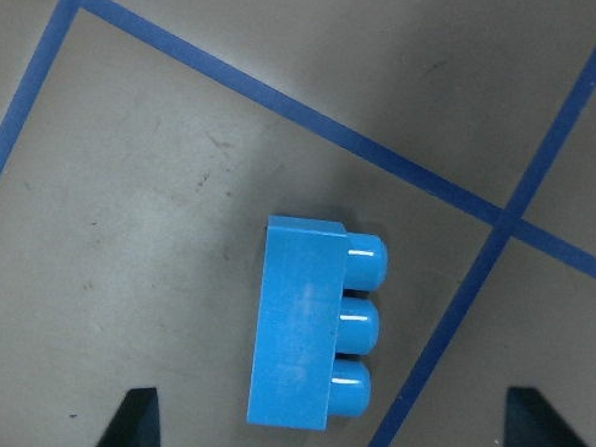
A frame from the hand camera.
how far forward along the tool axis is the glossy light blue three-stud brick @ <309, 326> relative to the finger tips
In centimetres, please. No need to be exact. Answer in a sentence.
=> Along where the gripper points, the separation between its tips and the glossy light blue three-stud brick @ <309, 326> is 10 centimetres.
